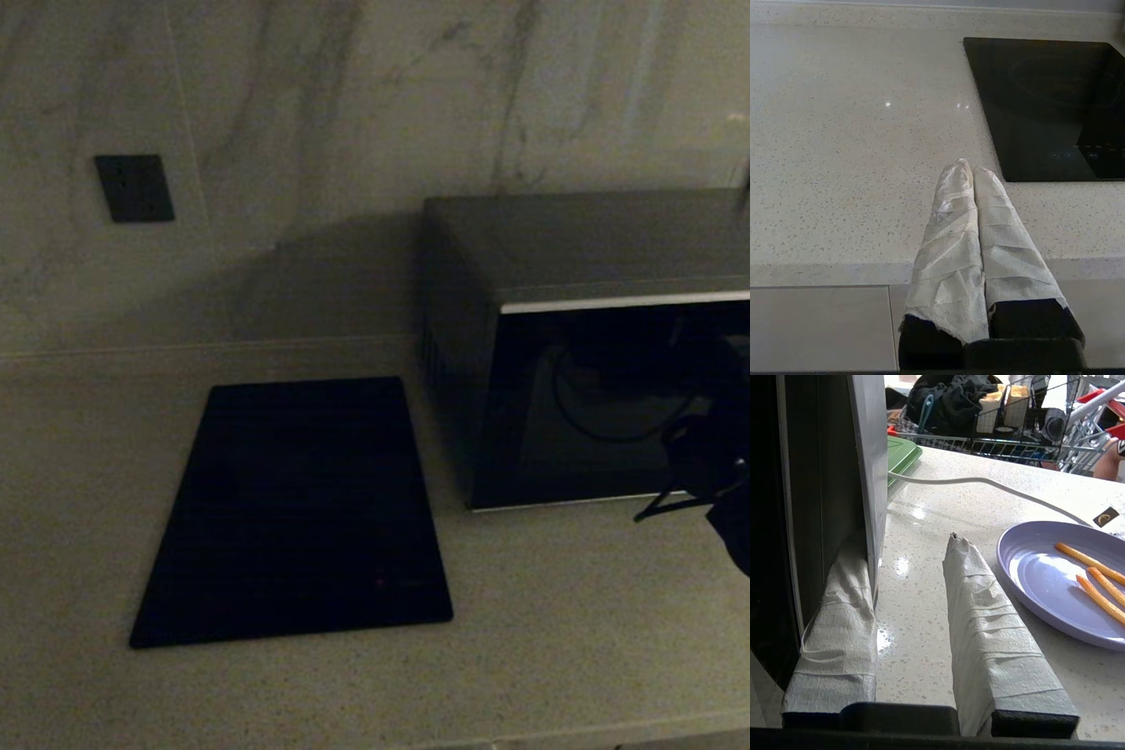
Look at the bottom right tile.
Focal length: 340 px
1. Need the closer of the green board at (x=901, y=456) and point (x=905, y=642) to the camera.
point (x=905, y=642)
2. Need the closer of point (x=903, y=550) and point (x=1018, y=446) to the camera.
point (x=903, y=550)
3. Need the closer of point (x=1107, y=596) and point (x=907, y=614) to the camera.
point (x=907, y=614)
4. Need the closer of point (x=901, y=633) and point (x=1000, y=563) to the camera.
point (x=901, y=633)
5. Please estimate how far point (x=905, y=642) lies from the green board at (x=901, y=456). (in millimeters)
349
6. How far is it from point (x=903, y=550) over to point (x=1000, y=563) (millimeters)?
111
